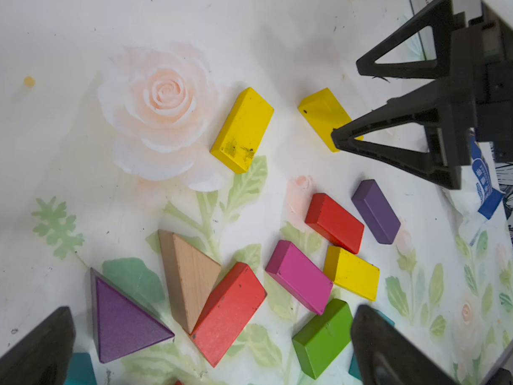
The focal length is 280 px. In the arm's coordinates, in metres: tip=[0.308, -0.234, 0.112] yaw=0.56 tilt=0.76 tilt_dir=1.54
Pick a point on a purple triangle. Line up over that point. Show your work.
Purple triangle: pixel (122, 322)
Going straight down, the gripper lands at: (142, 265)
Offset right in the picture ≈ -0.016 m
Offset up in the picture ≈ -0.020 m
Picture right, in the arm's axes = (cos(yaw), sin(yaw)) = (cos(0.56), sin(0.56)) = (0.847, 0.531)
Picture up, in the arm's axes = (-sin(yaw), cos(yaw)) = (-0.531, 0.847)
Move = offset right * picture right + offset up * picture up = -0.016 * (0.847, 0.531) + (-0.020) * (-0.531, 0.847) = (-0.003, -0.025) m
Target = tip + move = (0.308, -0.234) + (-0.003, -0.025) = (0.305, -0.259) m
Distance to move = sqrt((-0.003)^2 + (-0.025)^2) = 0.025 m
Lined up already (within 0.02 m)? 0.025 >= 0.02, so no
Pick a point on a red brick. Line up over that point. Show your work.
Red brick: pixel (228, 313)
Going straight down, the gripper lands at: (142, 265)
Offset right in the picture ≈ 0.058 m
Offset up in the picture ≈ -0.033 m
Picture right, in the arm's axes = (cos(yaw), sin(yaw)) = (cos(0.56), sin(0.56)) = (0.847, 0.531)
Picture up, in the arm's axes = (-sin(yaw), cos(yaw)) = (-0.531, 0.847)
Move = offset right * picture right + offset up * picture up = 0.058 * (0.847, 0.531) + (-0.033) * (-0.531, 0.847) = (0.067, 0.003) m
Target = tip + move = (0.308, -0.234) + (0.067, 0.003) = (0.375, -0.231) m
Distance to move = sqrt(0.067^2 + 0.003^2) = 0.067 m
Lined up already (within 0.02 m)? 0.067 >= 0.02, so no
